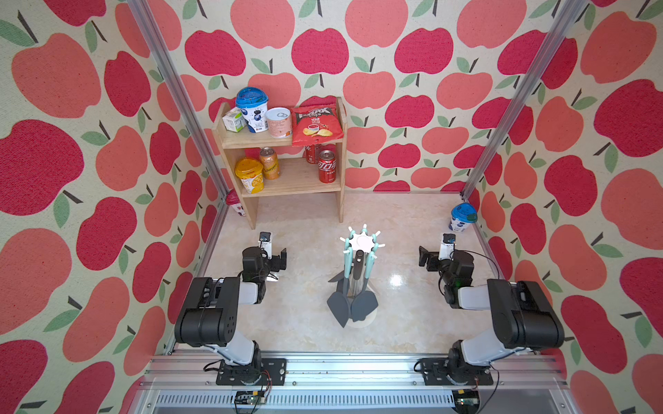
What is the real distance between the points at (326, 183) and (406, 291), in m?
0.497
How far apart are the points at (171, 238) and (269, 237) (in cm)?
33.5
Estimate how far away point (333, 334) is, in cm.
83.4
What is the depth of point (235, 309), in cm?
50.9
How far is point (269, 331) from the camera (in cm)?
83.9
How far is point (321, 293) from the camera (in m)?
0.920
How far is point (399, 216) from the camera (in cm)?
114.7
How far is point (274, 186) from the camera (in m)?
0.965
